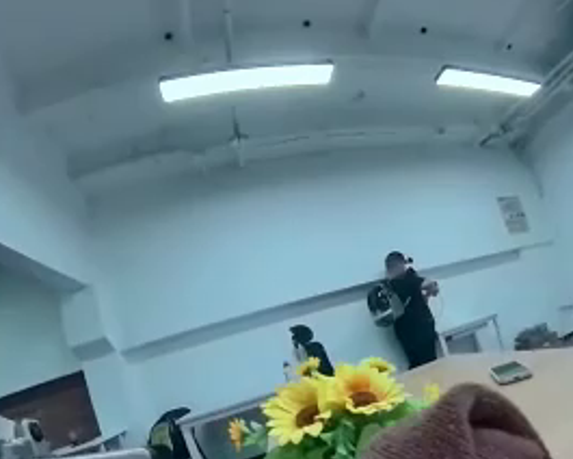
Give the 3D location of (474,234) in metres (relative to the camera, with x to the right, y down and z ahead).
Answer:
(2.327, -0.030, 3.699)

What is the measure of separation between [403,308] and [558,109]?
3659 millimetres

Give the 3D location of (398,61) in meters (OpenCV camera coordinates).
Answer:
(0.954, -1.633, 2.968)

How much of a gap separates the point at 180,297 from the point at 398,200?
2.634m

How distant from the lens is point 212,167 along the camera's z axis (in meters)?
3.827

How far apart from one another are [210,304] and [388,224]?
2.111m

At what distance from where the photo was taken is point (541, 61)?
10.356 ft

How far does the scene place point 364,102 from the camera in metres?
3.628

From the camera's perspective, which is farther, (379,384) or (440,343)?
(440,343)

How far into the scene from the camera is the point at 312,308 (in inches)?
131.89

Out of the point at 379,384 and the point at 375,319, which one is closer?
the point at 379,384

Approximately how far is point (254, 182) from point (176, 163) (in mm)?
844

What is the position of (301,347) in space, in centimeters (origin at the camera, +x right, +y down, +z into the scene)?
(10.0, 101.3, 275.1)

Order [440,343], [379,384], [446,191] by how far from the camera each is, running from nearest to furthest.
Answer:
[379,384] < [440,343] < [446,191]

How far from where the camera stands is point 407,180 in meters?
3.914

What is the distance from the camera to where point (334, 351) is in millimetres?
3179

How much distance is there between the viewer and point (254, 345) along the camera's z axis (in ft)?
10.532

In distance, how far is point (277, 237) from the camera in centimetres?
357.0

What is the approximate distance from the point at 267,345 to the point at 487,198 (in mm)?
3404

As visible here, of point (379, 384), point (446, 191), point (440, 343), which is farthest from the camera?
point (446, 191)

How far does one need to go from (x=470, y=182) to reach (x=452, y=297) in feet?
5.415

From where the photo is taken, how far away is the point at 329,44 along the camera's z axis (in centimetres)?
289.9

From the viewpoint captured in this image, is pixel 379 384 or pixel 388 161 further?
pixel 388 161
